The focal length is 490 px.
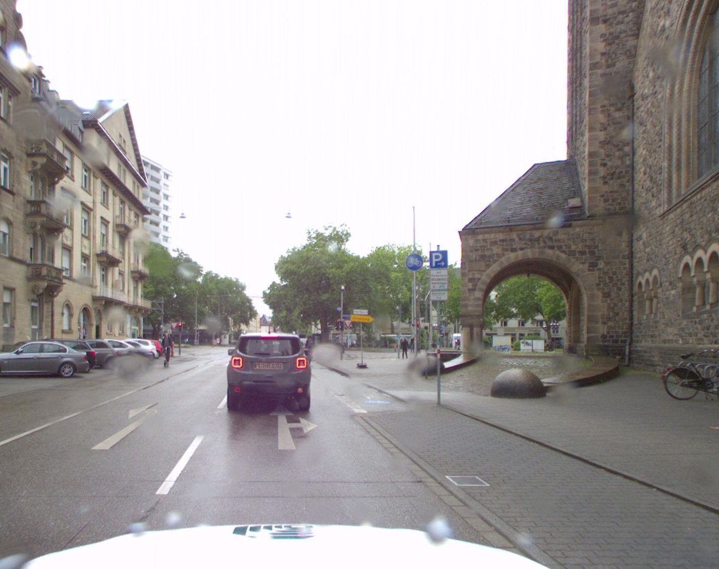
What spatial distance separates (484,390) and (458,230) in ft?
41.5

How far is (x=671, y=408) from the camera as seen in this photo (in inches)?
430

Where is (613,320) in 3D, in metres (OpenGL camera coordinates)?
(10.88, -1.77, -24.42)

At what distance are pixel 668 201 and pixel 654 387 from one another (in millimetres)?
8299

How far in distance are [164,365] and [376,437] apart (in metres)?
24.1

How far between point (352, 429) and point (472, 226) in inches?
776

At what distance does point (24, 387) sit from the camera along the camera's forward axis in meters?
13.7

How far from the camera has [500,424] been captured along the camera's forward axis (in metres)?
8.78

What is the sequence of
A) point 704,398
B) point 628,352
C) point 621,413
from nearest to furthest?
1. point 621,413
2. point 704,398
3. point 628,352

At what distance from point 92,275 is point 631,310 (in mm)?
35030

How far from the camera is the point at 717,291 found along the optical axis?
53.9 ft

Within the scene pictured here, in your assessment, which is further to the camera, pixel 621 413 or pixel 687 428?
pixel 621 413

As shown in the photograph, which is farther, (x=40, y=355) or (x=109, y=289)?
(x=109, y=289)

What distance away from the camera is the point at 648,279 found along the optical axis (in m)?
22.6

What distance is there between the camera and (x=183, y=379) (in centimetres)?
1756

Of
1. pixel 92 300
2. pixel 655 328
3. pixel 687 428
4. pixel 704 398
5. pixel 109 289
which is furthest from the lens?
pixel 109 289

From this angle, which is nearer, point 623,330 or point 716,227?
point 716,227

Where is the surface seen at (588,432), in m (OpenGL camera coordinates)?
(3.45, -2.33, -8.28)

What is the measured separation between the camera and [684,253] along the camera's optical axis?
60.5ft

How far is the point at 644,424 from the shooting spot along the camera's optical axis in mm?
8964

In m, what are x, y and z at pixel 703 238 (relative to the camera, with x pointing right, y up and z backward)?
(9.81, 1.18, -17.02)

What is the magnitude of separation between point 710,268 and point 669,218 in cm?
415

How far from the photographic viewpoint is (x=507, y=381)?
522 inches
